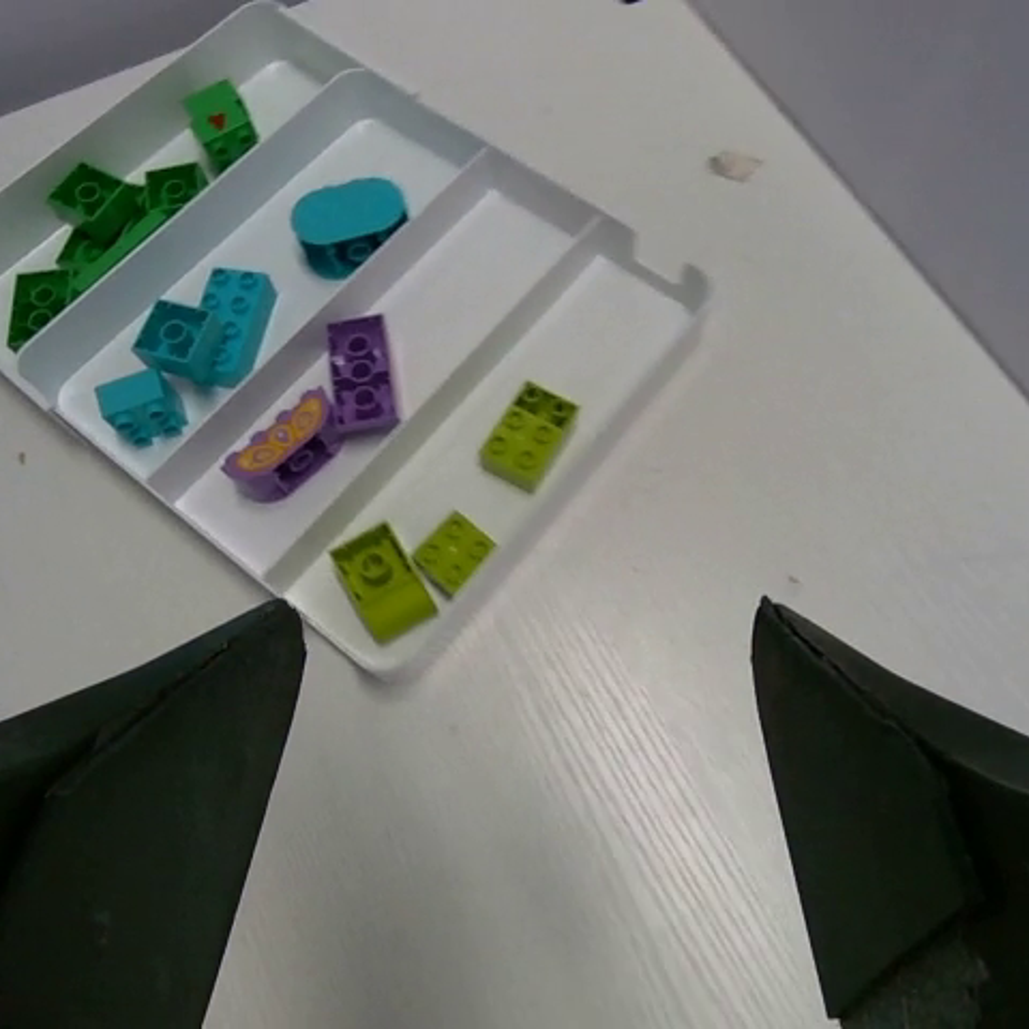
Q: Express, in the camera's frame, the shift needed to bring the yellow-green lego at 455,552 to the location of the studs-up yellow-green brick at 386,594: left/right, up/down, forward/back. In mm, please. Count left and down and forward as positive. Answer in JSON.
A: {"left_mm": 31, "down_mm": 20, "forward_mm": -7}
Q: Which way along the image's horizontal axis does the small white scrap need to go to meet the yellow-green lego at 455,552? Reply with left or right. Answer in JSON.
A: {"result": "left"}
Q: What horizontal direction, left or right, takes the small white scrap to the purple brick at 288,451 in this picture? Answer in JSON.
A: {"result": "left"}
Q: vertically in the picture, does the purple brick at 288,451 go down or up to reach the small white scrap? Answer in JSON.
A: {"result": "up"}
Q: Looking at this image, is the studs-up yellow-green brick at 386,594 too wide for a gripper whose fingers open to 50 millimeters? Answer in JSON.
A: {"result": false}
